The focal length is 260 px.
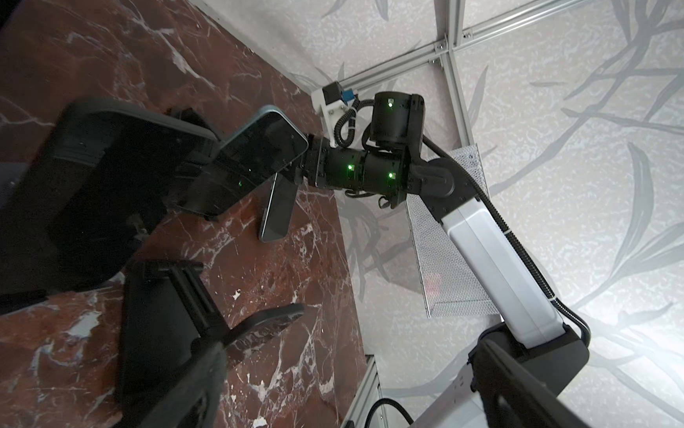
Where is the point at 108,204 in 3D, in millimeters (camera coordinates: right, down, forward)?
(-127, -5, 149)

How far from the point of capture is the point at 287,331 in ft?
1.453

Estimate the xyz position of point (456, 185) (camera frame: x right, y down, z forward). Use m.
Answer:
(0.138, -0.032, 0.313)

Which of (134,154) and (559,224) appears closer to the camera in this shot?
(134,154)

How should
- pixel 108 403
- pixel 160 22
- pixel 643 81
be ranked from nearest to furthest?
1. pixel 108 403
2. pixel 160 22
3. pixel 643 81

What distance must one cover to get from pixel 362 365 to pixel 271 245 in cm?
43.7

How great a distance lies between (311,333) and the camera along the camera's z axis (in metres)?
0.508

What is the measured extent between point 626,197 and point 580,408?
46.2cm

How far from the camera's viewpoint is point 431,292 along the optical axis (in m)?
0.601

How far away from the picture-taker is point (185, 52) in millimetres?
354

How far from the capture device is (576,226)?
1.938 ft

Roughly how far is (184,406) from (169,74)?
36.6 centimetres

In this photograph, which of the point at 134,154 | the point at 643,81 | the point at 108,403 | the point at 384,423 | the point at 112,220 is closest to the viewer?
the point at 134,154

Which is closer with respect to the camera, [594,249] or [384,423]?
[594,249]

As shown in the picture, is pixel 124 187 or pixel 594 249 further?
pixel 594 249

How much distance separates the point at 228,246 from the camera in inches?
14.37

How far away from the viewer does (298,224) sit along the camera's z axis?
1.754ft

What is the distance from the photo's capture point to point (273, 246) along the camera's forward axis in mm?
451

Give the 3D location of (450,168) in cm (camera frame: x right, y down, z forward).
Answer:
(13.2, -5.2, 31.3)

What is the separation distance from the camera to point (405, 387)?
74.9 cm

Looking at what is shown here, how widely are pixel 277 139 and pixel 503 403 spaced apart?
255mm

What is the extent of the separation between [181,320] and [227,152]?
6.65 inches

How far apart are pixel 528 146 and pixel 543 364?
49.8 cm
